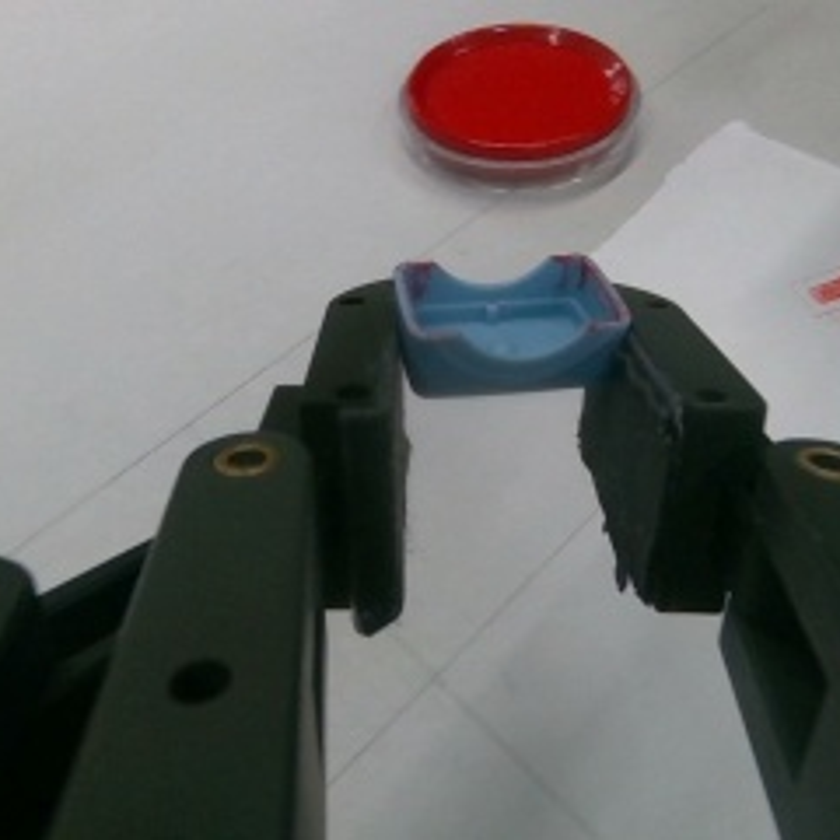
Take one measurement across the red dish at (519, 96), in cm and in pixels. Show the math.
Physical span: about 7.5 cm
Edges: (404, 103), (635, 103)
Apparent span = 635 - 404 = 231 px
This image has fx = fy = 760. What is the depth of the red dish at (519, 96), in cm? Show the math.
Distance = focal length * physical span / apparent span = 760 * 7.5 / 231 = 24.7 cm
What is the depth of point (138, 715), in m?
0.051
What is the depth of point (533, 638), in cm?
16.0
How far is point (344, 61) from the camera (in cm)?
29.4
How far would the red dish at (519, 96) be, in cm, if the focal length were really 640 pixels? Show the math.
Distance = focal length * physical span / apparent span = 640 * 7.5 / 231 = 20.8 cm
